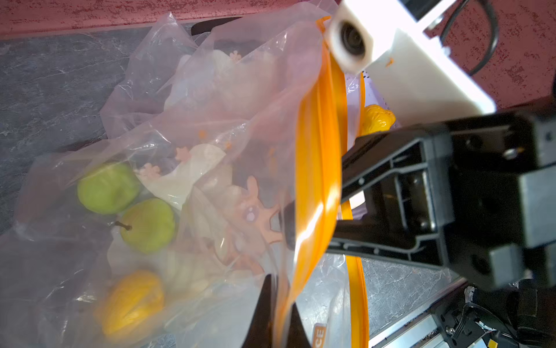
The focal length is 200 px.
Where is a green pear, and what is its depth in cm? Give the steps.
Location: (109, 187)
Endpoints: (95, 169), (122, 210)
Size in the image = √((122 - 95)² + (210 - 169)²) = 49 px
Real size ≈ 7.5 cm
Depth = focal length × real size / size in the image = 200 × 7.5 / 49 = 30.6 cm
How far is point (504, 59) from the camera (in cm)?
47.3
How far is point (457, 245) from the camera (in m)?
0.089
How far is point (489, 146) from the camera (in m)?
0.081
